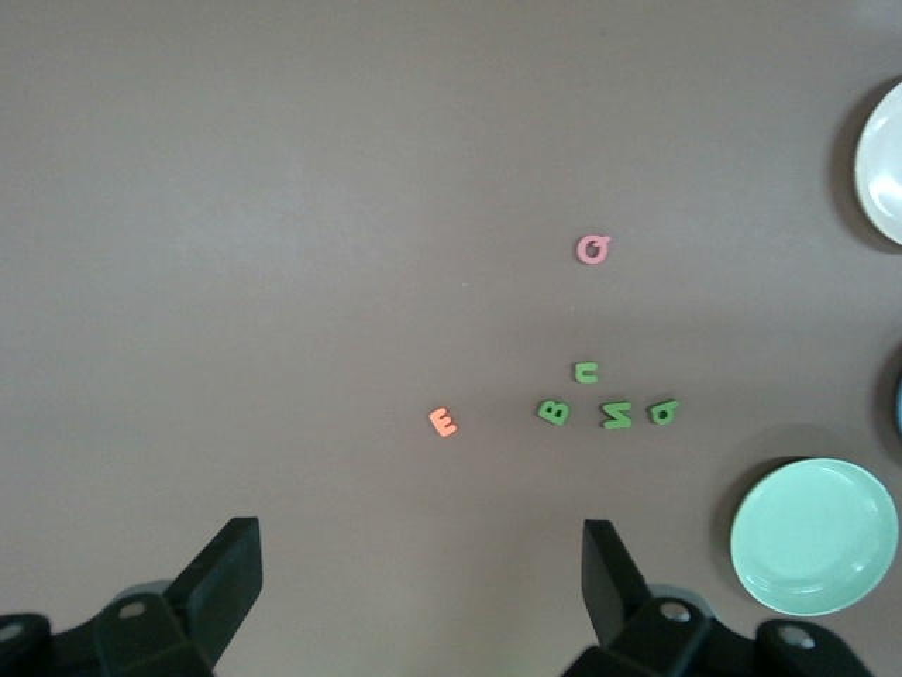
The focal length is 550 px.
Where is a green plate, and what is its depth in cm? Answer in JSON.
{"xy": [815, 528], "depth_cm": 66.5}
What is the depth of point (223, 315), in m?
0.626
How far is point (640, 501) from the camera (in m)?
0.662
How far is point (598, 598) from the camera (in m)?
0.139
